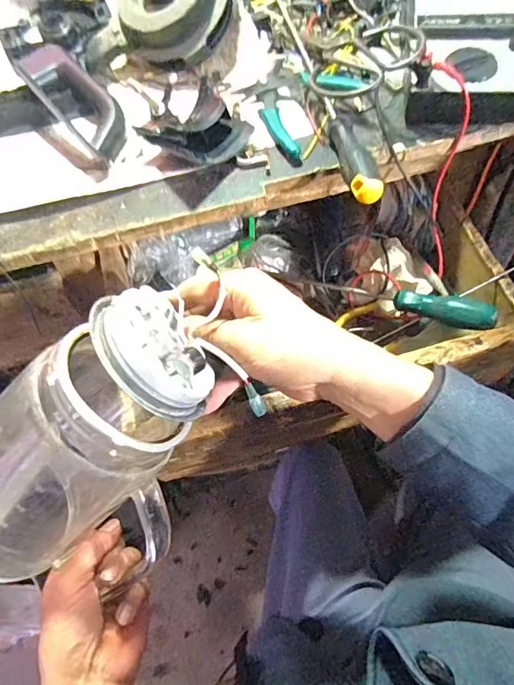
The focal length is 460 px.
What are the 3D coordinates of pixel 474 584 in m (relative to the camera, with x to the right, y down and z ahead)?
(0.245, 0.273, 0.504)

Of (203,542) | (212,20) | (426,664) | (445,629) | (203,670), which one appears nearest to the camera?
(426,664)

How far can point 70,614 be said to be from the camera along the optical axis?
32.2cm

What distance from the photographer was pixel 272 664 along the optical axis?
46.2 centimetres

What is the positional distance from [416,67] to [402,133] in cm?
5.5

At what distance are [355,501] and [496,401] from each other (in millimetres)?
354

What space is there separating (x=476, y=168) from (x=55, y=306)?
0.492 m

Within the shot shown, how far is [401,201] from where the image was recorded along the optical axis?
0.544m

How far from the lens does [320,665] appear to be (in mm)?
430

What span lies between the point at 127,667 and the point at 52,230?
14.31 inches

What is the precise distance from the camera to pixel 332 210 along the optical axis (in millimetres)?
584

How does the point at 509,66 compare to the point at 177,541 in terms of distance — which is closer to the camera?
the point at 509,66

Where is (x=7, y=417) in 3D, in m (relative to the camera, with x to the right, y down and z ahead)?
(-0.158, 0.048, 0.289)

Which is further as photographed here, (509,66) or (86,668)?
(509,66)

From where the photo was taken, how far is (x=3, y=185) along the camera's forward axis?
0.447m

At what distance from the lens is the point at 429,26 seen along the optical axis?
1.445ft

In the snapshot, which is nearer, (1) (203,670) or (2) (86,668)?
(2) (86,668)

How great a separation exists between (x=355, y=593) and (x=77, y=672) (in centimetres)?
31.2

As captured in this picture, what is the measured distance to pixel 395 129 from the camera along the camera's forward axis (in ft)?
1.458

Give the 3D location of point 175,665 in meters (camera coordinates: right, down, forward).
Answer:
(-0.165, 0.660, 0.911)

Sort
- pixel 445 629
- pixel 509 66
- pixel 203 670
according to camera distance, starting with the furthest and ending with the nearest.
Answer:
pixel 203 670, pixel 509 66, pixel 445 629

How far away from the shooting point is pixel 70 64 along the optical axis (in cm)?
48.0

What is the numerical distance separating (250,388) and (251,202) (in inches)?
7.99
